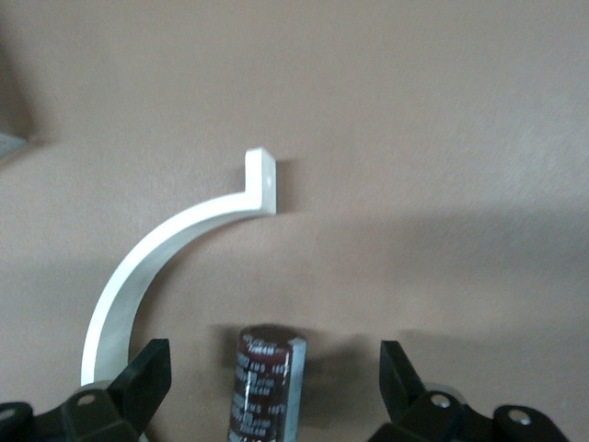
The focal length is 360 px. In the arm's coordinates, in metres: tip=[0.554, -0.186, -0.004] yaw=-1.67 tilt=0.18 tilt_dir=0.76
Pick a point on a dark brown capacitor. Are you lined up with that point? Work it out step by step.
Dark brown capacitor: at (267, 382)
Spot straight below the gripper: (275, 359)
Error right in the picture: about 0.002 m
Error up in the picture: about -0.001 m
Picture right, in the arm's axes = (cos(yaw), sin(yaw)) = (cos(-1.67), sin(-1.67)) = (-0.099, -0.995)
Picture up, in the arm's axes = (-sin(yaw), cos(yaw)) = (0.995, -0.099)
Move = error right * picture right + error up * picture up = 0.002 * (-0.099, -0.995) + (-0.001) * (0.995, -0.099) = (-0.001, -0.002) m
Goal = tip + move = (0.554, -0.186) + (-0.001, -0.002) = (0.553, -0.188) m
Length of the move = sqrt((-0.001)^2 + (-0.002)^2) = 0.002 m
Lined up (within 0.02 m)? 0.002 < 0.02, so yes
